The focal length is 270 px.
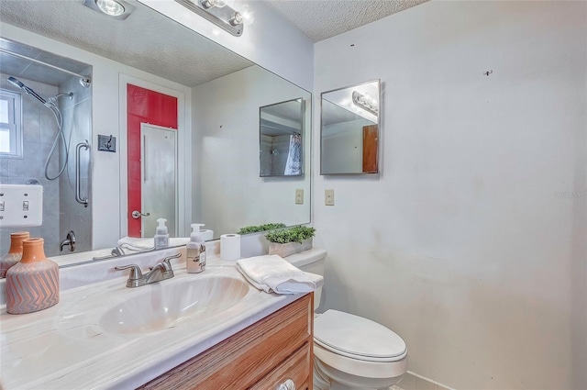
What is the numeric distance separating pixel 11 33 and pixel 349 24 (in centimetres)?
151

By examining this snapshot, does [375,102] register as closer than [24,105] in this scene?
No

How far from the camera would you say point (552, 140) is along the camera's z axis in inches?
43.8

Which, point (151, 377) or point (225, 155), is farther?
point (225, 155)

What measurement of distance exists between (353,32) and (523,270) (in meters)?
1.55

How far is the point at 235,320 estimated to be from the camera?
2.11 feet

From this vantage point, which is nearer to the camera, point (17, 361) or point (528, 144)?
point (17, 361)

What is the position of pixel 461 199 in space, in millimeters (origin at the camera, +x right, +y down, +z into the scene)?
(827, 23, 1304)

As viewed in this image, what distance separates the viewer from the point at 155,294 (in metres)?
0.86

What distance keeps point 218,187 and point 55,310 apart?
0.74 m

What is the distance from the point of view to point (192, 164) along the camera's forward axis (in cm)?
118

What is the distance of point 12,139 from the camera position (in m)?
0.72

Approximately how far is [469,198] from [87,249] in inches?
62.7

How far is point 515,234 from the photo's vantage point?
1.19 metres

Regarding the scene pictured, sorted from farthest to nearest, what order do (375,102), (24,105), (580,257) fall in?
1. (375,102)
2. (580,257)
3. (24,105)

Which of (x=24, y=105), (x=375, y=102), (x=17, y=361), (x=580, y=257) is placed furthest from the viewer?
(x=375, y=102)

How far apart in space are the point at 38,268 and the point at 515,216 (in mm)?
1722

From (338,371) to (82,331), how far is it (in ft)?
2.92

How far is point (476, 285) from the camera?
1.28 metres

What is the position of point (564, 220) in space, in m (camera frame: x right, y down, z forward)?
(1.12, 0.11, 1.10)

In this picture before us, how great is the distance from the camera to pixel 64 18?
0.82m

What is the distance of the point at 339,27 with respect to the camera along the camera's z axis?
1610 millimetres

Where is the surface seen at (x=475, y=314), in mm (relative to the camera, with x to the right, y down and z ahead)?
(882, 578, 1285)
